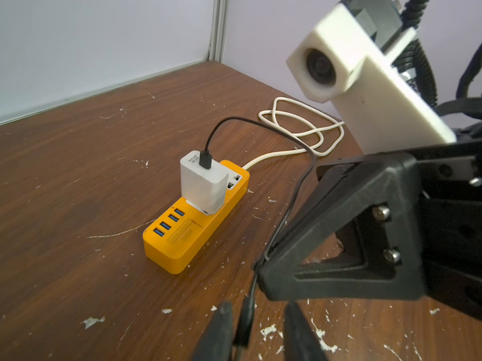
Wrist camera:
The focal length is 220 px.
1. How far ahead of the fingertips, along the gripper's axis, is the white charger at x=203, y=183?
15.0 cm
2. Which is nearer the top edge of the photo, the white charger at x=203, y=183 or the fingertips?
the white charger at x=203, y=183
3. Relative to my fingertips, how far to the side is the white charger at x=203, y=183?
5.6 cm to the left
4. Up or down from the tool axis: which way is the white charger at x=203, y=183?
down
